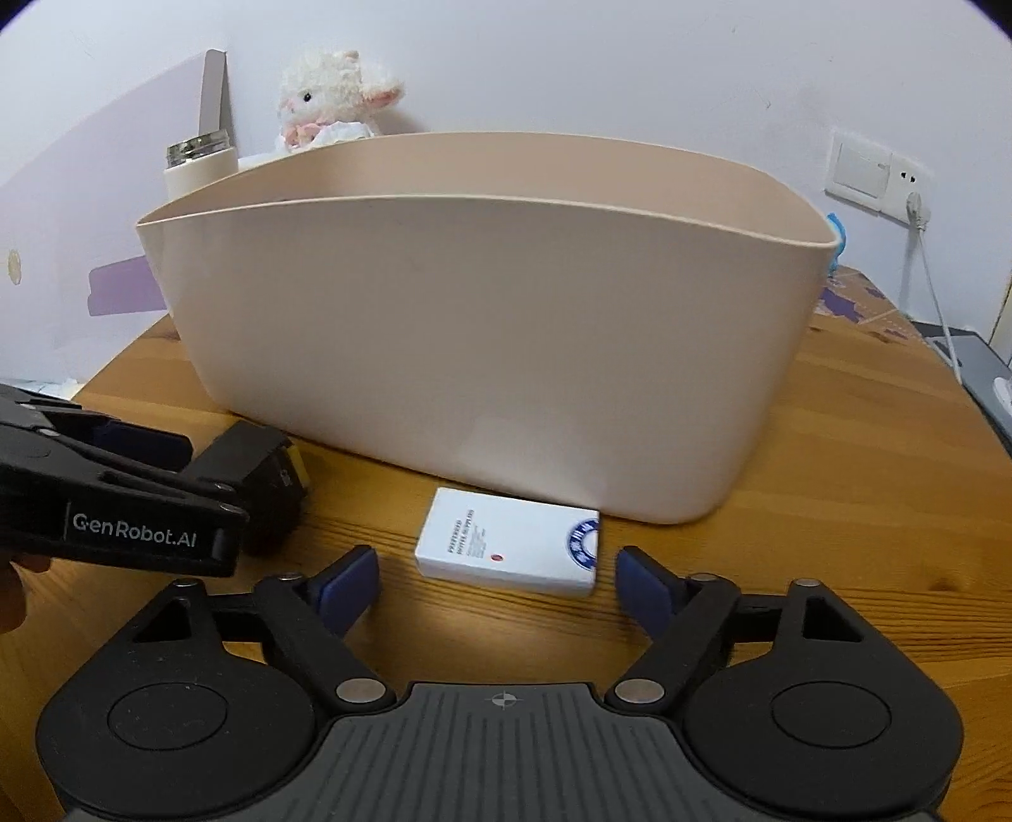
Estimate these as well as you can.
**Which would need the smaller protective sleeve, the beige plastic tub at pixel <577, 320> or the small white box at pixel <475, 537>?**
the small white box

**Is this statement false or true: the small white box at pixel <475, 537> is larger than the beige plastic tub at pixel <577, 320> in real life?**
false

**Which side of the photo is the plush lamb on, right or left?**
left

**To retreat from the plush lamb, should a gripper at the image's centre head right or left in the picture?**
right

